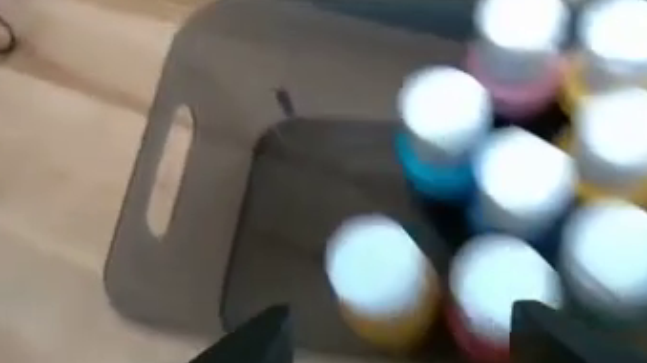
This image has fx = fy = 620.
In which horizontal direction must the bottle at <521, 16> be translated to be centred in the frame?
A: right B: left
B
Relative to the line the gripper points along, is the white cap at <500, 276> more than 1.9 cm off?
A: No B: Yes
B
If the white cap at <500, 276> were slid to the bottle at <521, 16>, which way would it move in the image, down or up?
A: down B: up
B
